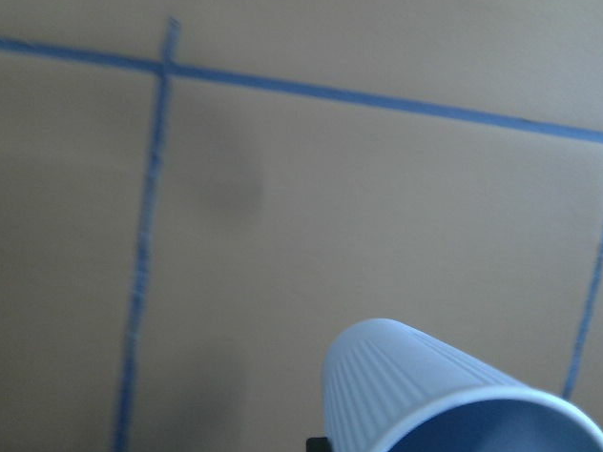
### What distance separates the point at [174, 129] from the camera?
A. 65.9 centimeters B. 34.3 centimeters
B

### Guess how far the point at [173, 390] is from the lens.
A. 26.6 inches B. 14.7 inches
B

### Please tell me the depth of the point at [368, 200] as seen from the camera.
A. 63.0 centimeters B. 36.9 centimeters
B

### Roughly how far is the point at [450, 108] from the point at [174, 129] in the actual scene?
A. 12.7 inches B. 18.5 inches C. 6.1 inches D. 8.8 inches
D

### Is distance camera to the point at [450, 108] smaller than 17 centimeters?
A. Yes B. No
B

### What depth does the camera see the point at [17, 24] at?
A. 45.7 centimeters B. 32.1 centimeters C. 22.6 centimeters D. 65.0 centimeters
B

